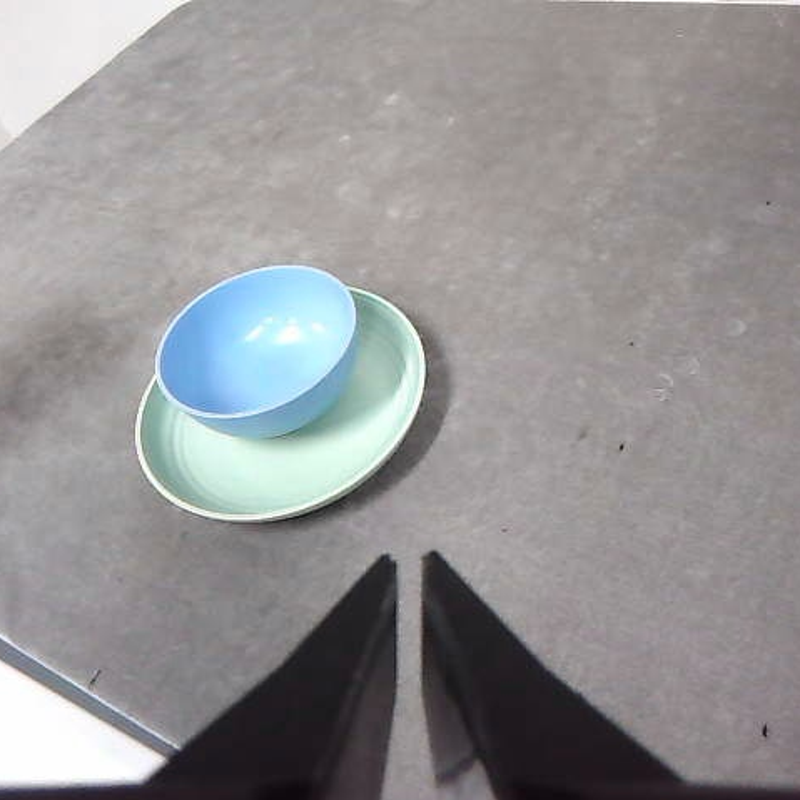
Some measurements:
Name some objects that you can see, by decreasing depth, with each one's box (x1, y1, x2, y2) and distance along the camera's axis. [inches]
- blue bowl: [155, 266, 356, 438]; 21.1 in
- light green plate: [135, 289, 426, 521]; 19.5 in

